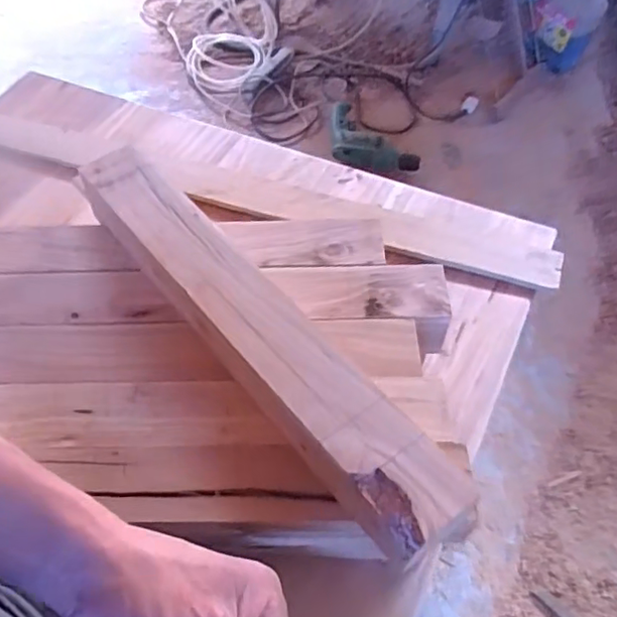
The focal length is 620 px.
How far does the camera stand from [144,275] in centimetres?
55.2

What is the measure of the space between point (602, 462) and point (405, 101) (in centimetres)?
109.4

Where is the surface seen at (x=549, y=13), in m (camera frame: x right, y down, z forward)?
(0.654, -0.797, 1.799)

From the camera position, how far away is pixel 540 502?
1127 mm

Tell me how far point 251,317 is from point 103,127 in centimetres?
55.4

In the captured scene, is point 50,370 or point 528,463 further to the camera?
point 528,463

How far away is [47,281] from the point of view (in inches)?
21.84

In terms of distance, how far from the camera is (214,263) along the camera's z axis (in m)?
0.490

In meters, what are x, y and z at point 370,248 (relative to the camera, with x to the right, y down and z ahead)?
(0.056, -0.053, 0.578)

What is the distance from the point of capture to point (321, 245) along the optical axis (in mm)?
580

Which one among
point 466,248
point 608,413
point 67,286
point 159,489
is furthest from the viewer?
point 608,413

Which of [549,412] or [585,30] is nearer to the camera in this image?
[549,412]

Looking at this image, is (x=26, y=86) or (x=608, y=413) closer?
(x=26, y=86)

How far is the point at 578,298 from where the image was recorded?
1.423m

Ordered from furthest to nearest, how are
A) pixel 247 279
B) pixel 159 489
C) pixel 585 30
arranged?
pixel 585 30
pixel 247 279
pixel 159 489

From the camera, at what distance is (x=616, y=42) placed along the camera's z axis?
1985 millimetres

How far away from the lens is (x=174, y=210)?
530 millimetres

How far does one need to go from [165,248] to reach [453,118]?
138.8cm

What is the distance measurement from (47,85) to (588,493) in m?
1.169

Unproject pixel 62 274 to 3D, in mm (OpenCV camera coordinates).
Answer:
(-227, -30, 561)

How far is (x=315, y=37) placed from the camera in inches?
78.36

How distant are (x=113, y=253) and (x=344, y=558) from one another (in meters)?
0.343

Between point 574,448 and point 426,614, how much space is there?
0.467 meters
